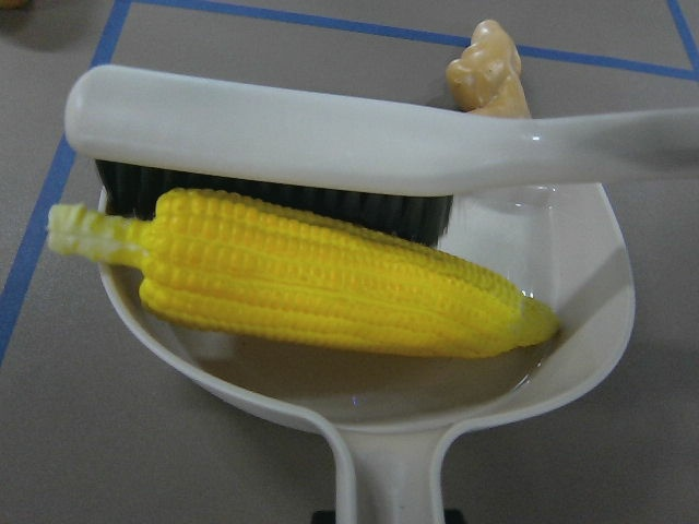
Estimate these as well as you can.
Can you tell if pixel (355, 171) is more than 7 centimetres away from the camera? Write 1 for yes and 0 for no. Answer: 1
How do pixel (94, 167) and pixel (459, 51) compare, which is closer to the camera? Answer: pixel (94, 167)
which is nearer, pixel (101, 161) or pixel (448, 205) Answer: pixel (101, 161)
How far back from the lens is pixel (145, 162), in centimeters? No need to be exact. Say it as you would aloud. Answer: fifteen centimetres
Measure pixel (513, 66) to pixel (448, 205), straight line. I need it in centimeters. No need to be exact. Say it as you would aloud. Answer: fifteen centimetres
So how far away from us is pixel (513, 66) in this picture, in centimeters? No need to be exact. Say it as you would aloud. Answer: thirty centimetres
